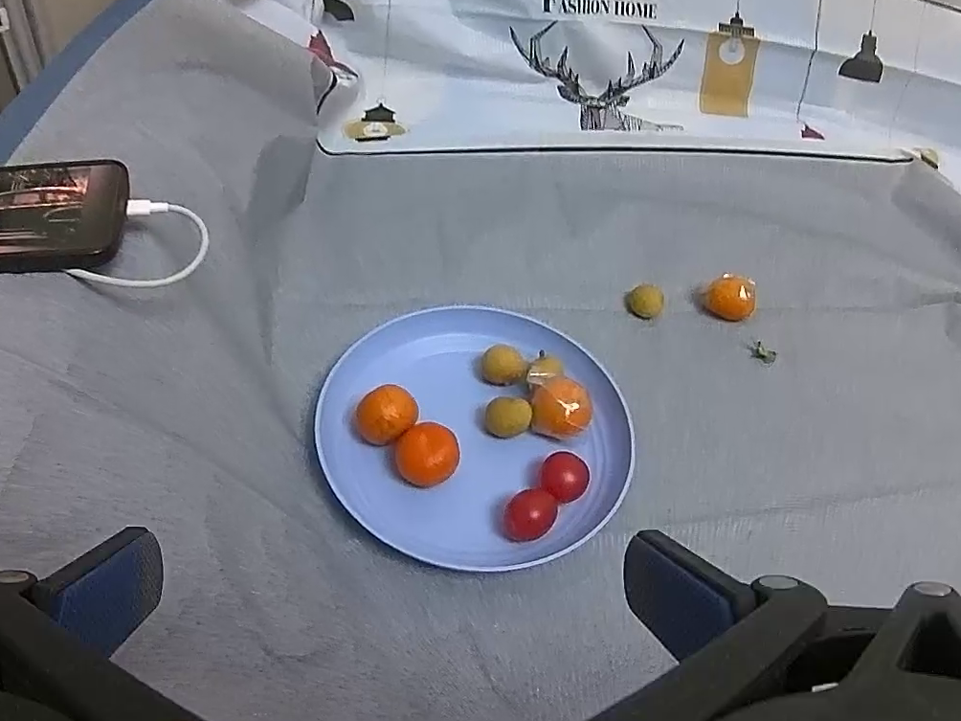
Operator: Suppose the patterned pillowcase gets flicked horizontally so it leaves the picture as soon as possible. Does it go right or left?
Options: left | right
Robot: right
Operator: Suppose the photo is turned upside down. Does the yellow-brown fruit located at (644, 301) end up nearer the top than the patterned pillowcase?
Options: yes | no
Robot: yes
Operator: If the robot grabbed at the view's centre and missed the patterned pillowcase, on which side of the patterned pillowcase did that attempt land, right or left?
Options: right | left
Robot: left
